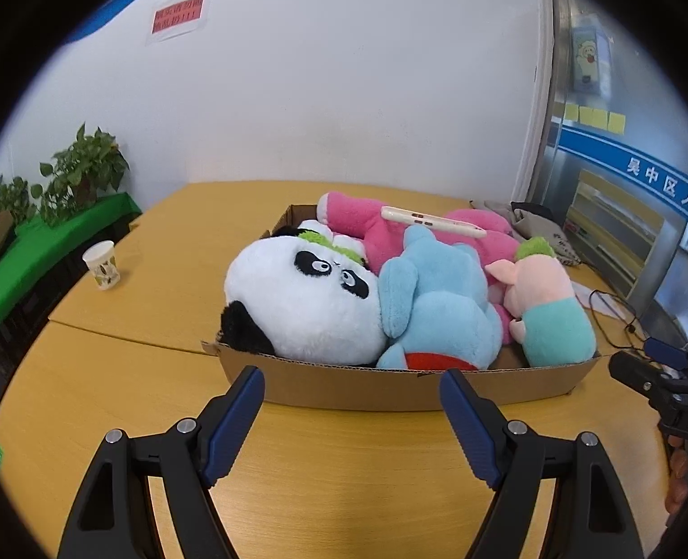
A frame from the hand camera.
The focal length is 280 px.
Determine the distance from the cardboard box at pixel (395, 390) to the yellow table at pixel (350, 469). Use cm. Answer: 8.7
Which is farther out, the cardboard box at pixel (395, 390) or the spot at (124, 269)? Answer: spot at (124, 269)
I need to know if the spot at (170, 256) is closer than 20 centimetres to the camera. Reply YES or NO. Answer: NO
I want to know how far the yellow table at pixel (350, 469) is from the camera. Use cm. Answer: 21.0
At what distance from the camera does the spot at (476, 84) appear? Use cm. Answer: 70.4
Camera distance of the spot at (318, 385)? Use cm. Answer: 22.2
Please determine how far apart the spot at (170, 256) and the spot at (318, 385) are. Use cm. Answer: 41.8
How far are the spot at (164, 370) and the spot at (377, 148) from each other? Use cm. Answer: 87.6
